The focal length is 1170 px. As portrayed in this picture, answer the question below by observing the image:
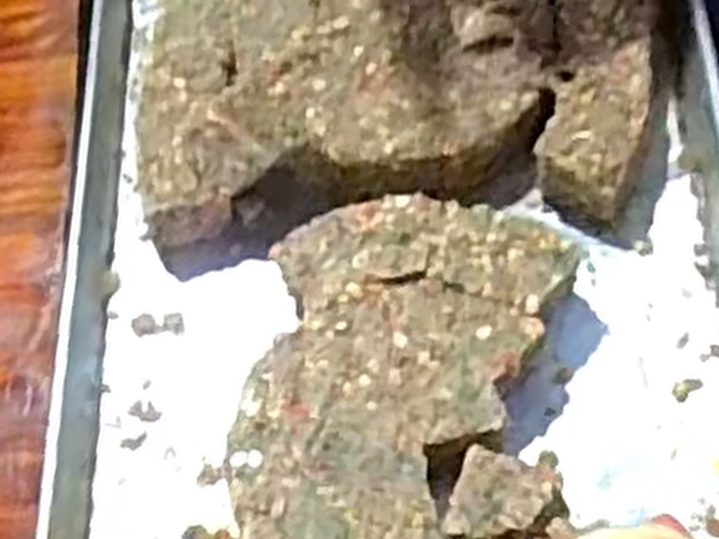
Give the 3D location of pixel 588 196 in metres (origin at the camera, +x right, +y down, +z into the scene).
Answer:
(0.138, -0.044, 0.706)

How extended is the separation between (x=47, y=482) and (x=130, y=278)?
15.2 cm

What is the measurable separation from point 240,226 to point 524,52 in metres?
0.212

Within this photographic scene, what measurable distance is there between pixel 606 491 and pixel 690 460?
51 millimetres

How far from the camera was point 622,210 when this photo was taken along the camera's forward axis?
740 millimetres

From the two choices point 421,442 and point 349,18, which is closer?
point 421,442

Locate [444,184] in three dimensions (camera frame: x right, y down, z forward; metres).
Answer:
(0.054, -0.054, 0.749)

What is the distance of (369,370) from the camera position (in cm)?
64.5

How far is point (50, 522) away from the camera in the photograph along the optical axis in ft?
2.073

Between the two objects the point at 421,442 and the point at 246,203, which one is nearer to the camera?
the point at 421,442

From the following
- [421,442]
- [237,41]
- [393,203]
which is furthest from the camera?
[237,41]

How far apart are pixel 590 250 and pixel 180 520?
296 millimetres

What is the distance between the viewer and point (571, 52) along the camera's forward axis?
74.9 cm

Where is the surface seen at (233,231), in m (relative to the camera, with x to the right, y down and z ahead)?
(-0.081, -0.024, 0.754)

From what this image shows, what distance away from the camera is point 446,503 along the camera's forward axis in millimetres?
601

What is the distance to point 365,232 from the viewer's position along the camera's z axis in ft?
2.245

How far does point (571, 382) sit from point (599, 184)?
0.394ft

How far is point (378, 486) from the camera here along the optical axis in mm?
609

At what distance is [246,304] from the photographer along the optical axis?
2.438ft

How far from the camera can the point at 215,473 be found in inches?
26.45

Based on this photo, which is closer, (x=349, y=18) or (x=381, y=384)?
(x=381, y=384)

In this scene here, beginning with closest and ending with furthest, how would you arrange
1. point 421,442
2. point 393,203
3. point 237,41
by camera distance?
point 421,442 < point 393,203 < point 237,41

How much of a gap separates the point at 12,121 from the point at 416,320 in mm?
319
